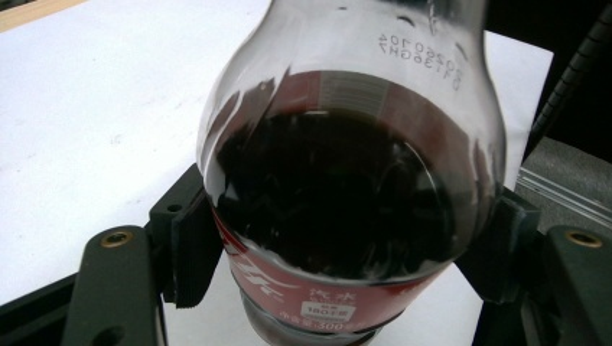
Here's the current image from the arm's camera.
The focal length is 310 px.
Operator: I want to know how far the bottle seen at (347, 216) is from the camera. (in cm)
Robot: Somewhere near 6.4 cm.
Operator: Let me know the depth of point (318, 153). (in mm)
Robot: That's 63 mm.
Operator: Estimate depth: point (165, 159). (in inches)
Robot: I'd say 9.4 in.
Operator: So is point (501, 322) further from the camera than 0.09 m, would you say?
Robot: yep
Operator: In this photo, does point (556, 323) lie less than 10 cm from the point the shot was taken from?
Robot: yep
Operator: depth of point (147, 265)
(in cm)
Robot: About 6.3 cm.
